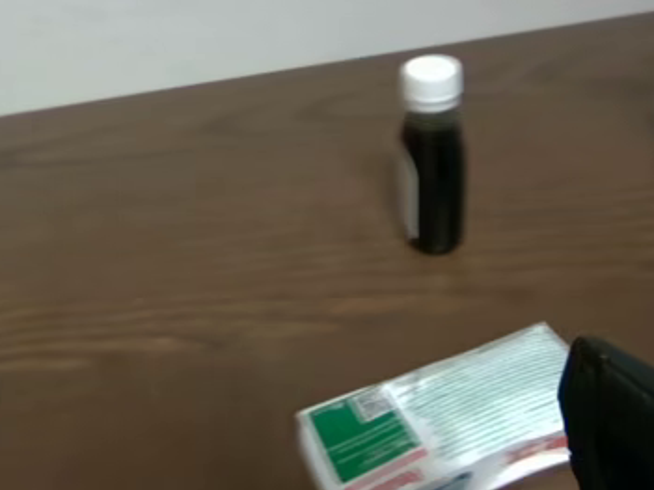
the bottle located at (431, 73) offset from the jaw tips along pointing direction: 9 inches
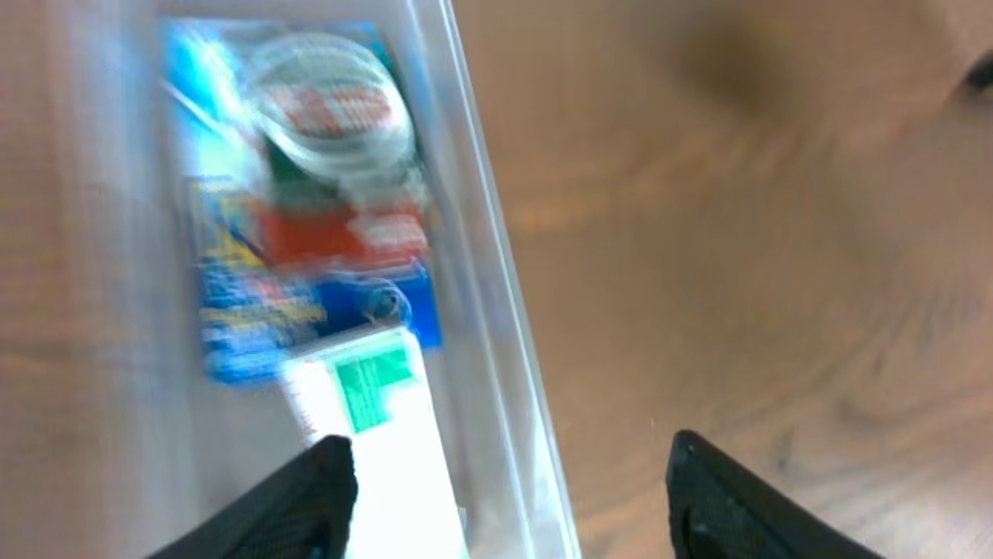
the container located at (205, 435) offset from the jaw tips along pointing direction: 4 inches
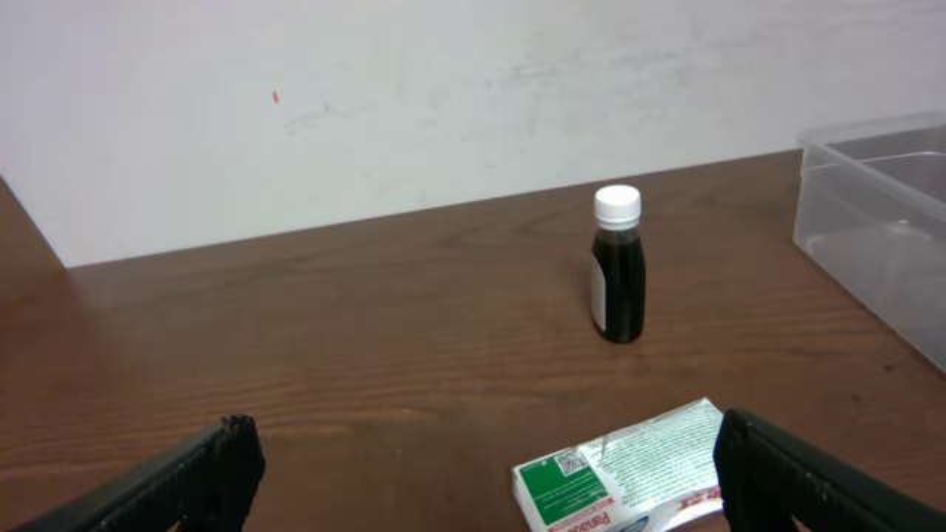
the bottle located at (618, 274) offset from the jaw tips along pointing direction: 9 inches
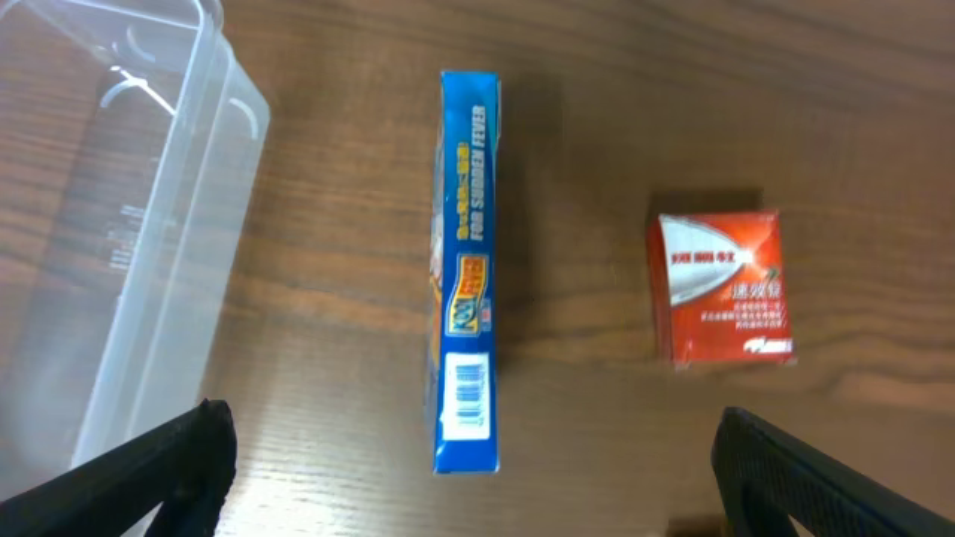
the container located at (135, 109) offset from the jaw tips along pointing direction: 10 inches
